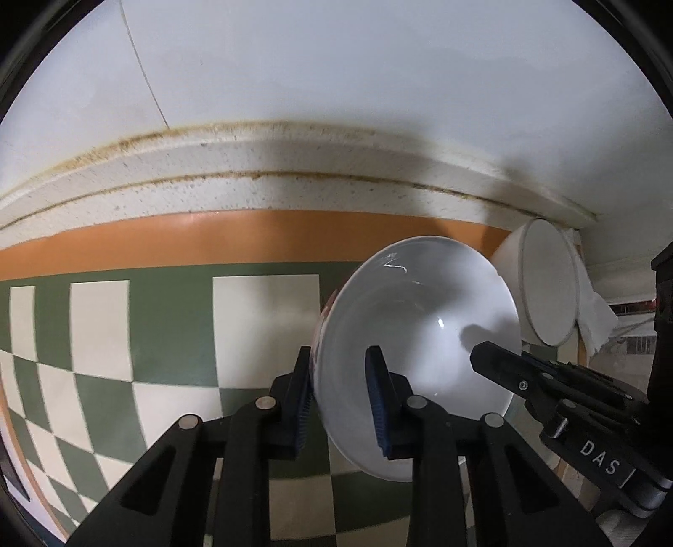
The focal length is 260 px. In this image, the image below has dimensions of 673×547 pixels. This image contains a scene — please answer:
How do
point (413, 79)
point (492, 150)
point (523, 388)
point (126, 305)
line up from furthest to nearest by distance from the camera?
point (492, 150) → point (126, 305) → point (413, 79) → point (523, 388)

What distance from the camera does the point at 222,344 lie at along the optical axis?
188 mm

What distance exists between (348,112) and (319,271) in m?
0.135

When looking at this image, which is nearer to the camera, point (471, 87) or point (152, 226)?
point (471, 87)

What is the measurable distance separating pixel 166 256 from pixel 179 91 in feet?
0.454

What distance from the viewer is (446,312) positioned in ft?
0.506

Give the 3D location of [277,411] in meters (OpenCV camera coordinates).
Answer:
(-0.019, 0.040, 0.072)

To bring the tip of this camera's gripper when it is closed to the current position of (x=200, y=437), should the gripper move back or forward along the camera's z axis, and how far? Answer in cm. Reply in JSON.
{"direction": "back", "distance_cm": 7.1}

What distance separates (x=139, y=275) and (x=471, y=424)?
0.251 meters

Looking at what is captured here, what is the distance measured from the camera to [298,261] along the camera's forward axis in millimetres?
211

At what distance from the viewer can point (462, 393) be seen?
0.465ft

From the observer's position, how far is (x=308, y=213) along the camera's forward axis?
0.709ft

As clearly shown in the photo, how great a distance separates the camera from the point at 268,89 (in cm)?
14.0

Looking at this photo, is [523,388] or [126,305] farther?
[126,305]

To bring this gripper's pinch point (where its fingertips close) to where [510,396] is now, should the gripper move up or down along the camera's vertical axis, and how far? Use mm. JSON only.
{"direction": "down", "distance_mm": 34}

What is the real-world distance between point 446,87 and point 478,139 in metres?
0.076

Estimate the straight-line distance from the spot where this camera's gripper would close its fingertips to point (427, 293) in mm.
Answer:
67

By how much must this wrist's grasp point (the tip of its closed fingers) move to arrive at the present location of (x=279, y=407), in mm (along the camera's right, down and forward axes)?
(-18, 4, -57)

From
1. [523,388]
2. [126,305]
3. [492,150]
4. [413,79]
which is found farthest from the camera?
[492,150]

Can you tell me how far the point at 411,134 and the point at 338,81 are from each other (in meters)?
0.084

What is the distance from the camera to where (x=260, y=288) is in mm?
200

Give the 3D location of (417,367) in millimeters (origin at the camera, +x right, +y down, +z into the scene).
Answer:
(53, 54, 157)

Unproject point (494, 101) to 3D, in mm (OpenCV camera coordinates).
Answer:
(136, -160, 150)

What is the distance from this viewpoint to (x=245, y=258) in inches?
7.92

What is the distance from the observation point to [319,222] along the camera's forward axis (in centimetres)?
21.8

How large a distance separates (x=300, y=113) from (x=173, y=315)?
0.631 feet

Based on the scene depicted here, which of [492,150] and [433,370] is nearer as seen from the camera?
[433,370]
